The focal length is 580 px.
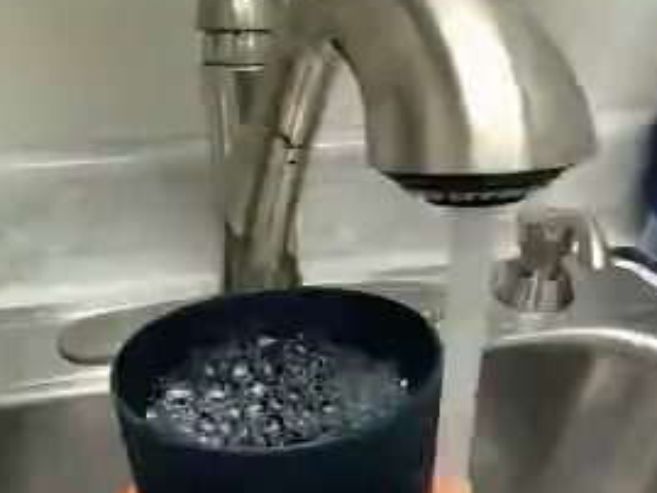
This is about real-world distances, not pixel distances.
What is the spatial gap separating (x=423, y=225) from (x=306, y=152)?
0.21 metres

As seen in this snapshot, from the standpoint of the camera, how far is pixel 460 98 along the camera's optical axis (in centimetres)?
14.2

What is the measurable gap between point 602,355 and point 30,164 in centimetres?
39.6

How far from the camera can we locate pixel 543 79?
0.14m

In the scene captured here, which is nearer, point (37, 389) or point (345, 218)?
point (37, 389)

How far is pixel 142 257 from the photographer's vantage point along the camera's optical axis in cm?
43.2

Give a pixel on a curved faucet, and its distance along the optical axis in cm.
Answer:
(448,52), 14.7 cm

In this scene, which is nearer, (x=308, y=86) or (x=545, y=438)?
(x=308, y=86)

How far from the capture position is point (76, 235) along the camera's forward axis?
0.41m

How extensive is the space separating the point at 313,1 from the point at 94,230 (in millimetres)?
277

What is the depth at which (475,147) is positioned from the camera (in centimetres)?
13.7

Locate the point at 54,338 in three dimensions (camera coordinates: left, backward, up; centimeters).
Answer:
(17.9, -36.9, -5.9)

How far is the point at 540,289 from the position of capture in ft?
1.35

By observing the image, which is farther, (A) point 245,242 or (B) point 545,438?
(B) point 545,438

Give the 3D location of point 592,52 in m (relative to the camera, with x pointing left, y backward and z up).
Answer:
(-0.192, -0.486, 0.136)

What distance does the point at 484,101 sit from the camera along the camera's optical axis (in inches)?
5.51

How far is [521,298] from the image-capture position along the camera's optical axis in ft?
1.36

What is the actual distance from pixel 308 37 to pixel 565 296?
27.8cm
